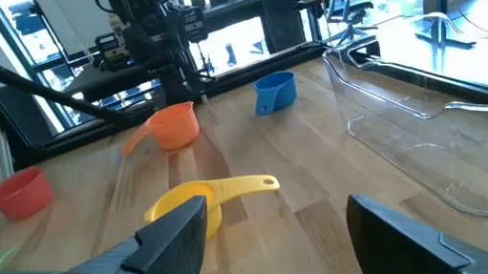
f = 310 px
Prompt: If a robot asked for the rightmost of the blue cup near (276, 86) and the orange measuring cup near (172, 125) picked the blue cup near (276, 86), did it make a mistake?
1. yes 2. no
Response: 2

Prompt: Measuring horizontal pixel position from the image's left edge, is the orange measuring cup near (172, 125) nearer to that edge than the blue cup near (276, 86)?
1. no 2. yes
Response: 2

